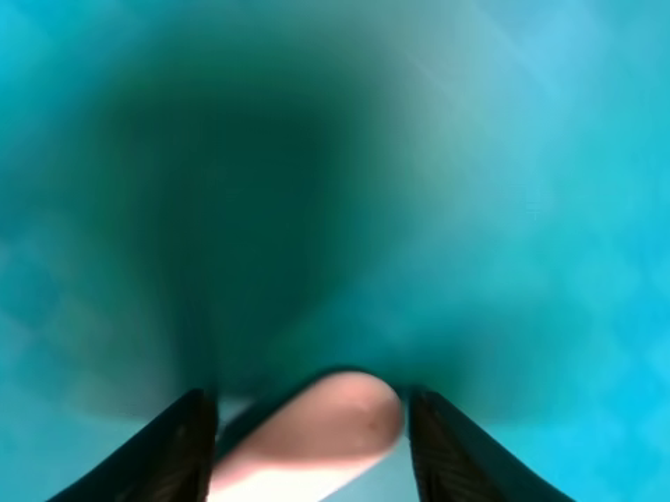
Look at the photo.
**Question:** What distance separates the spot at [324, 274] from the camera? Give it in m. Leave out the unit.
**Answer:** 0.089

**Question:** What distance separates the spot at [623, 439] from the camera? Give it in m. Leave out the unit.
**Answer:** 0.104

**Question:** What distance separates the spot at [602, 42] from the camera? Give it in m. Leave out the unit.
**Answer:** 0.084

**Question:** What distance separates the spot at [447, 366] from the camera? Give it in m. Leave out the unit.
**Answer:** 0.096

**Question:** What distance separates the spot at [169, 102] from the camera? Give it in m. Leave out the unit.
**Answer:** 0.081

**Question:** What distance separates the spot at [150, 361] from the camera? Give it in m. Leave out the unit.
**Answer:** 0.091

